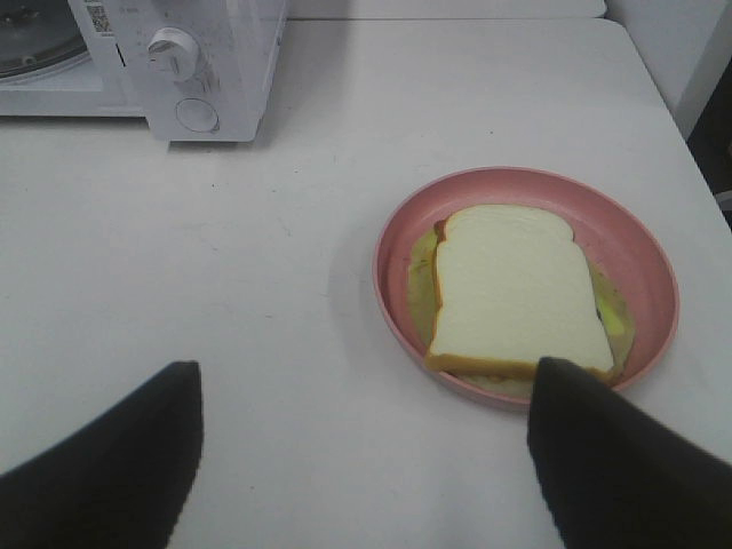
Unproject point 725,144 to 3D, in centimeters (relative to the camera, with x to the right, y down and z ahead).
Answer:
(36.9, -11.0, 59.2)

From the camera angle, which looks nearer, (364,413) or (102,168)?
(364,413)

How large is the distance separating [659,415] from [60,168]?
523 mm

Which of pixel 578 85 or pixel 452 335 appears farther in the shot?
pixel 578 85

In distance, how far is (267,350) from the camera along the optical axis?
0.395m

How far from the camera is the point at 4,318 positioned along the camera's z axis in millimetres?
420

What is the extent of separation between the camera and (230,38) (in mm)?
443

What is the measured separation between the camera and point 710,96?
551 mm

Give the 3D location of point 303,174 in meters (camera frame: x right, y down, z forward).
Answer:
(-0.056, -0.070, 0.514)

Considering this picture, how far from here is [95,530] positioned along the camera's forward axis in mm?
74

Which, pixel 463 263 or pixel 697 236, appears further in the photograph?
pixel 697 236

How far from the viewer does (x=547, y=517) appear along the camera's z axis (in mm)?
321

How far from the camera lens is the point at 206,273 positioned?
0.442m

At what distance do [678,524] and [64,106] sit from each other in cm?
54.7

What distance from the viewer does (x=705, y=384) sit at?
372 mm

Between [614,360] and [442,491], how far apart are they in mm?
131

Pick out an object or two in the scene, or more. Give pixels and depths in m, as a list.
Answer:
- sandwich (515, 292): 0.366 m
- pink plate (646, 256): 0.416 m

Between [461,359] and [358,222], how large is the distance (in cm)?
17.1
